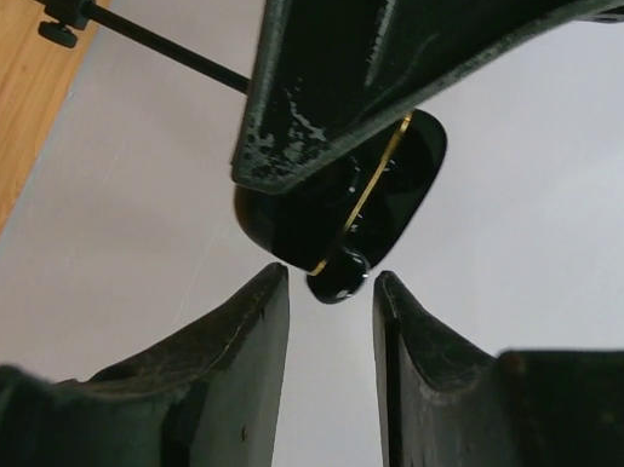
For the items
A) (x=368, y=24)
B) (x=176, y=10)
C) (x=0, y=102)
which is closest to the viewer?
(x=368, y=24)

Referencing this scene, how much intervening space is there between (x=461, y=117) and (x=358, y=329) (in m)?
0.304

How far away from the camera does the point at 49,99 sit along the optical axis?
0.620 m

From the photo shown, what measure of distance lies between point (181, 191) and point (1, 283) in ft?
0.810

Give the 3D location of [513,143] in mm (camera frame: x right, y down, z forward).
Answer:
(264, -118, 658)

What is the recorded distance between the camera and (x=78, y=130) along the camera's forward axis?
65.8 centimetres

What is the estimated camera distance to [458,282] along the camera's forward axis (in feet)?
2.186

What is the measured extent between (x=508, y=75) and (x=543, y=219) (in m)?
0.195

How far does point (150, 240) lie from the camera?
665mm

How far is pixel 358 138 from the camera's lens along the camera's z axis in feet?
0.379

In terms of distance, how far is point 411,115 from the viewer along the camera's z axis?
14.3 cm

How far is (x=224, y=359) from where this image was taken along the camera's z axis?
0.084 m

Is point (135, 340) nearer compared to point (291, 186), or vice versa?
point (291, 186)

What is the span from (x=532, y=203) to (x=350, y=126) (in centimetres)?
61.6

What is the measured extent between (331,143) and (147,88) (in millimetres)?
600

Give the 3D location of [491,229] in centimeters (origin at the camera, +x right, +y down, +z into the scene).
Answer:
(23.5, -0.6, 66.3)

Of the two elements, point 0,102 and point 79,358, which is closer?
point 0,102

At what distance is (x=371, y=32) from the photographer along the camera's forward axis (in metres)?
0.106

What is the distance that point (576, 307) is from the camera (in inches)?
26.29

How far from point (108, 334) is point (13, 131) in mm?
263

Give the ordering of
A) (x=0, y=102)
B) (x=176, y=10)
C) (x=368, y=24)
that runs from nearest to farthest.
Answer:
(x=368, y=24) < (x=0, y=102) < (x=176, y=10)

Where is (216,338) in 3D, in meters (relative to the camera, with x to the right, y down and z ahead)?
(-0.017, 0.018, 0.093)
